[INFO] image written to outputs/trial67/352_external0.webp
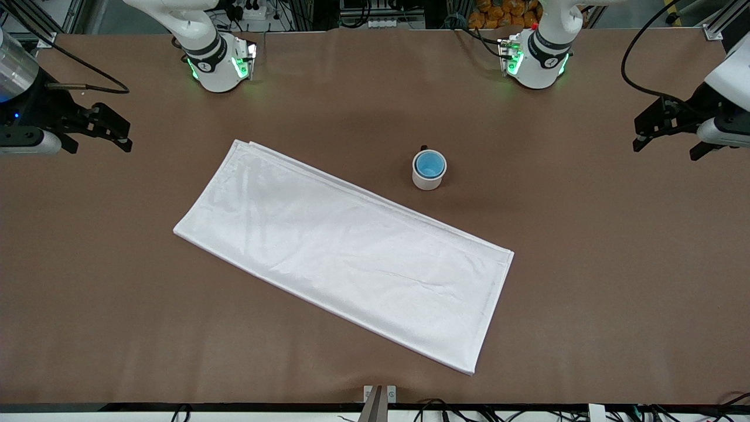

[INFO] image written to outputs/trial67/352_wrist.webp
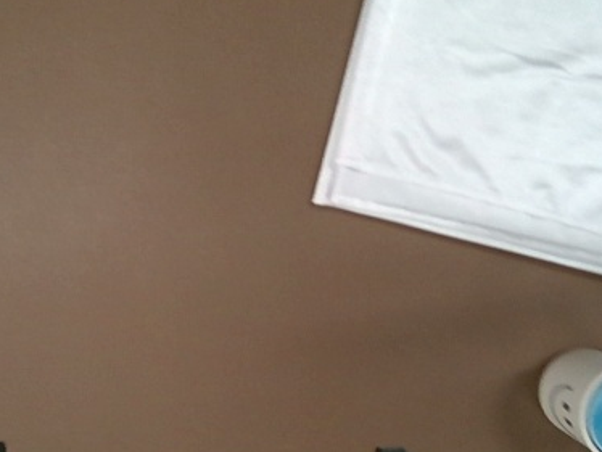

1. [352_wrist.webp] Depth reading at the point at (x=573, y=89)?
approx. 0.652 m
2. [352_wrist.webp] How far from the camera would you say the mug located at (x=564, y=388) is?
approx. 0.608 m
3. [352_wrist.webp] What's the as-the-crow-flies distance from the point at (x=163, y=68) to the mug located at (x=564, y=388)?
approx. 0.490 m
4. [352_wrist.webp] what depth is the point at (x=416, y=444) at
approx. 0.639 m
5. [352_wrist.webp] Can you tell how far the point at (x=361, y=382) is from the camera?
approx. 0.632 m
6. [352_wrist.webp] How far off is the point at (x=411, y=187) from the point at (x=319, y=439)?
approx. 0.268 m
